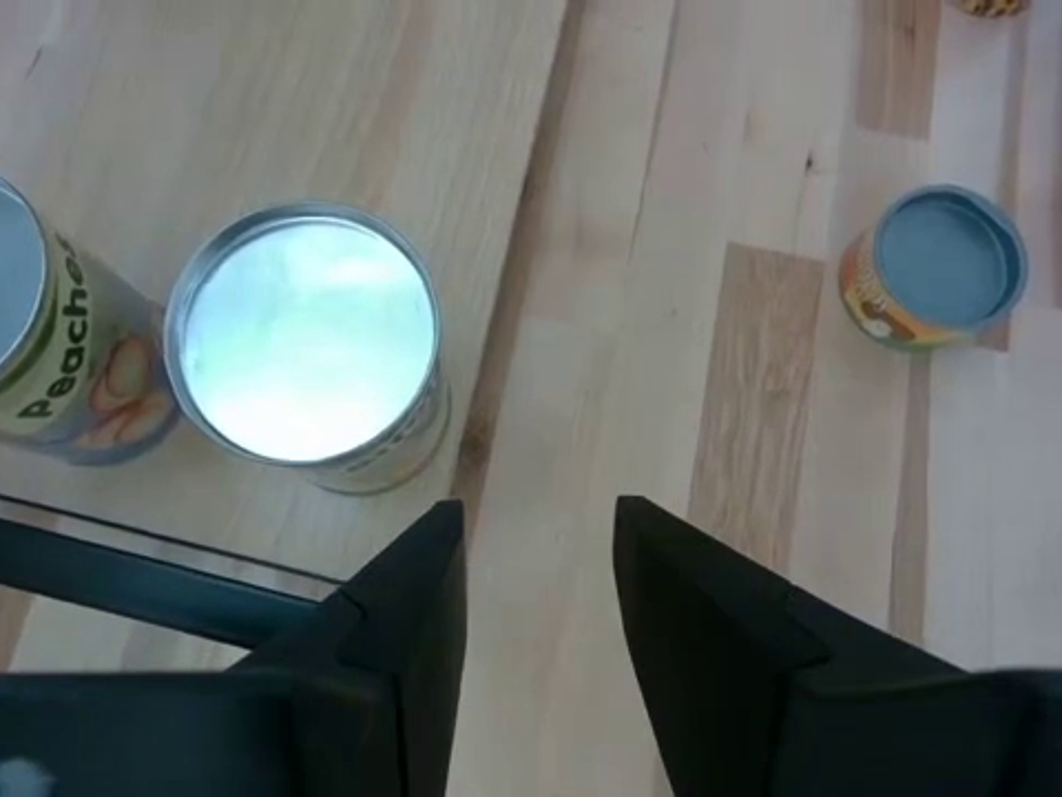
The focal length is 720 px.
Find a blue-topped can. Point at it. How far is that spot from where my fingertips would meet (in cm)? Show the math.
Where the fingertips would meet: pixel (539, 531), depth ≈ 11.0 cm
Blue-topped can: pixel (936, 264), depth ≈ 30.5 cm
Forward = object depth - fingertip depth = 30.5 - 11.0 = 19.5 cm
Right of the fingertips ≈ 18.9 cm
Down from the fingertips ≈ -8.0 cm
Distance = sqrt(forward^2 + right^2 + down^2) = sqrt(19.5^2 + 18.9^2 + (-8.0)^2) = 28.3 cm
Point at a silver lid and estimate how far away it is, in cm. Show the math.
Position in the image: (302, 313)
Edge pixels: (167, 334), (436, 334)
Apparent span = 436 - 167 = 269 px
Physical span ≈ 6.6 cm
Depth = focal length * physical span / apparent span = 720 * 6.6 / 269 = 17.7 cm
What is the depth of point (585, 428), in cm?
31.6
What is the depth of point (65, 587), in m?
0.128
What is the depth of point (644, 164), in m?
0.343
